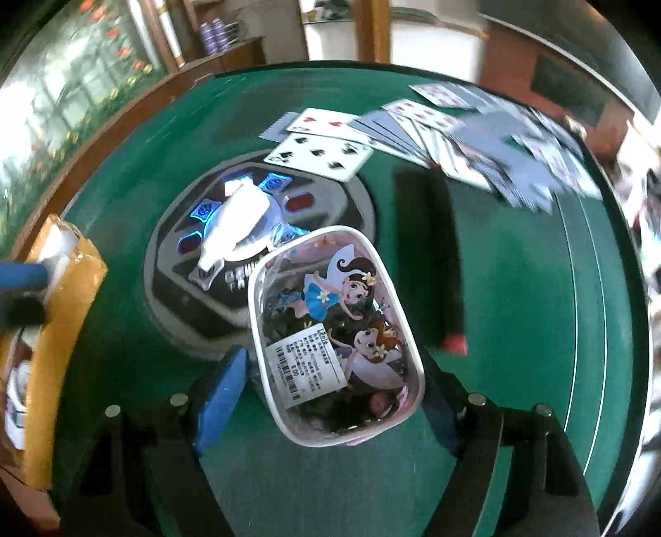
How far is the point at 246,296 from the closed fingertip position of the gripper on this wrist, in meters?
0.065

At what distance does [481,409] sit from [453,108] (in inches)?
13.67

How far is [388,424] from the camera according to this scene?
0.285 feet

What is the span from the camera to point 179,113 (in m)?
0.346

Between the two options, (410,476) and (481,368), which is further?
(481,368)

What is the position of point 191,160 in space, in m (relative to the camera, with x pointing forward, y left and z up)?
(0.245, 0.161, 0.141)

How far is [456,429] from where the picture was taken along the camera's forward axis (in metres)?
0.063

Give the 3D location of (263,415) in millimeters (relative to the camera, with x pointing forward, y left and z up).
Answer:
(123, 36, -75)

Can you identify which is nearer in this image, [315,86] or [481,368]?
[481,368]

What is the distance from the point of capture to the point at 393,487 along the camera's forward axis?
0.097m

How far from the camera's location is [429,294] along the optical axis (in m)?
0.145

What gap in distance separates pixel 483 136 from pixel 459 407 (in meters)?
0.282

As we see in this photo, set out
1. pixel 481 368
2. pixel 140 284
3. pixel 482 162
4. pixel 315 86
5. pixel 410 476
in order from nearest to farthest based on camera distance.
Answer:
1. pixel 410 476
2. pixel 481 368
3. pixel 140 284
4. pixel 482 162
5. pixel 315 86

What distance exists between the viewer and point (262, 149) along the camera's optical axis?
0.231 metres

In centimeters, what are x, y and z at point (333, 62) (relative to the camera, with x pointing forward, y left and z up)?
(36.0, -0.9, 42.1)

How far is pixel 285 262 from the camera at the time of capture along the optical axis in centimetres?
13.3

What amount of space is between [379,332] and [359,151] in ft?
0.577

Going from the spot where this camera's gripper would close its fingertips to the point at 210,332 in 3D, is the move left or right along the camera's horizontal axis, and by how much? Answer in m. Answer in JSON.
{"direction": "left", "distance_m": 0.076}

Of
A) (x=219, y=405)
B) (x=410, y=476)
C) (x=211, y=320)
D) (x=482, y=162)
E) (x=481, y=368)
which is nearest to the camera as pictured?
(x=219, y=405)

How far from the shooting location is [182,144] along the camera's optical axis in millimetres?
271

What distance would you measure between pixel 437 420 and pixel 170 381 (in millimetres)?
155

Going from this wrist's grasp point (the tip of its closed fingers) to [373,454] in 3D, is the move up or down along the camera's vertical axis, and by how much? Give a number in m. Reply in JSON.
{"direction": "down", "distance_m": 0.054}

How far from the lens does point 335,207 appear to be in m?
0.181

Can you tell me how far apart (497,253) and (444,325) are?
7.3cm

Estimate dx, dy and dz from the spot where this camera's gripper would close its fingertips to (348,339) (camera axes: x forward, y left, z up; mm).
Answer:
(-22, -7, 11)

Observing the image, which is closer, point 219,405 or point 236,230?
point 219,405

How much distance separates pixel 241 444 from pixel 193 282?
0.114 m
